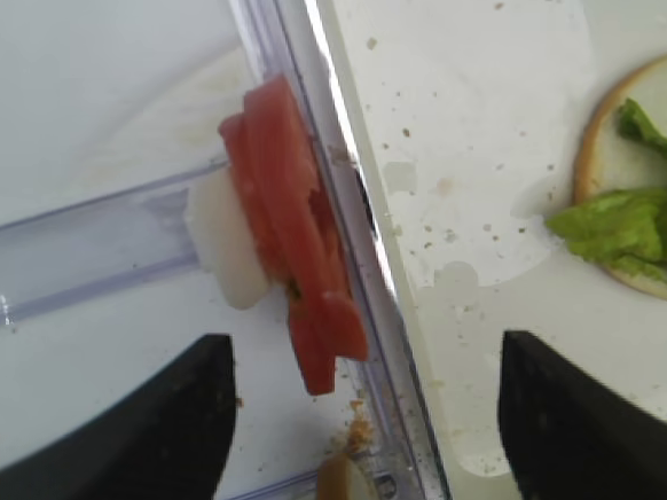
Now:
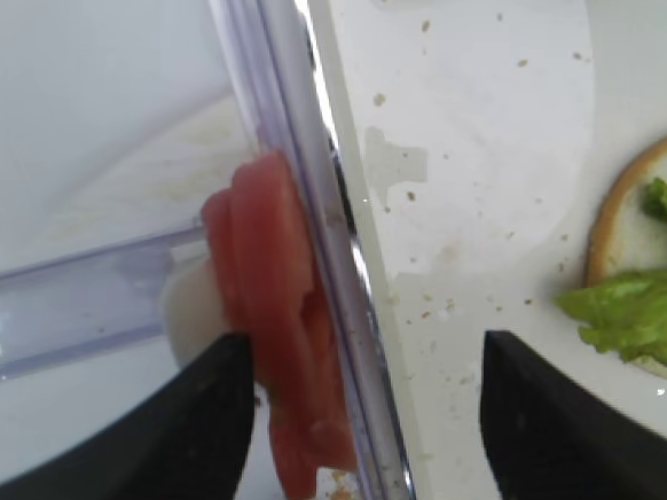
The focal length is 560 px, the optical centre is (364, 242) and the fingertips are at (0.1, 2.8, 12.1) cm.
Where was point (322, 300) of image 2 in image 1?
[330, 217]
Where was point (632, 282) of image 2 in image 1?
[613, 197]
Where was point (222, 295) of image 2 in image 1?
[239, 194]
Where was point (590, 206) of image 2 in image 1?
[573, 137]
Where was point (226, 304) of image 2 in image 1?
[243, 201]
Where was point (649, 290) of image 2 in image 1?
[629, 202]
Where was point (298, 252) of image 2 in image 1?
[304, 152]
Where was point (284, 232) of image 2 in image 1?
[291, 132]
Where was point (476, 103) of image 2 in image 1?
[460, 45]
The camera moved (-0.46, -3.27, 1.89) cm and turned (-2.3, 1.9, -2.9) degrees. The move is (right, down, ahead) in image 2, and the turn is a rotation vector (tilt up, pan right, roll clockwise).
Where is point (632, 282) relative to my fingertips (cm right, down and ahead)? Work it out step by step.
In image 1: (613, 197)
Lens distortion: small
Corrected for the turn = (613, 197) rotated by (2.3, -1.9, 2.9) degrees = (594, 187)
Disparity in y = 187 - 282 = -95 px
Pixels from centre = 187 - 242 = -55 px
Depth = (focal length * move down - pixels from centre * move ahead) / disparity = (560 * (-3.27) - (-55) * 1.89) / (-95) = (-1831.2 - (-103.95)) / (-95) = -1727.25 / (-95) = 18.2 cm
Right of the camera = (x - centre x) * depth / focal length = (632 - 364) * 18.2 / 560 = 8.7 cm
Down from the camera = (y - centre y) * depth / focal length = (282 - 242) * 18.2 / 560 = 1.3 cm
Offset = (right, down, depth) - fingertips = (8.7, 1.3, 18.2) - (0.1, 2.8, 12.1) = (8.6, -1.5, 6.1) cm
Between the fingers? no
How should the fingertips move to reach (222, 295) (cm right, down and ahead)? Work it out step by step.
In image 1: (239, 194)
Lens distortion: small
Corrected for the turn = (239, 194) rotated by (2.3, -1.9, 2.9) degrees = (222, 164)
Disparity in y = 164 - 295 = -131 px
Pixels from centre = 164 - 242 = -78 px
Depth = (focal length * move down - pixels from centre * move ahead) / disparity = (560 * (-3.27) - (-78) * 1.89) / (-131) = (-1831.2 - (-147.42)) / (-131) = -1683.78 / (-131) = 12.9 cm
Right of the camera = (x - centre x) * depth / focal length = (222 - 364) * 12.9 / 560 = -3.3 cm
Down from the camera = (y - centre y) * depth / focal length = (295 - 242) * 12.9 / 560 = 1.2 cm
Offset = (right, down, depth) - fingertips = (-3.3, 1.2, 12.9) - (0.1, 2.8, 12.1) = (-3.4, -1.6, 0.8) cm
Between the fingers? maybe
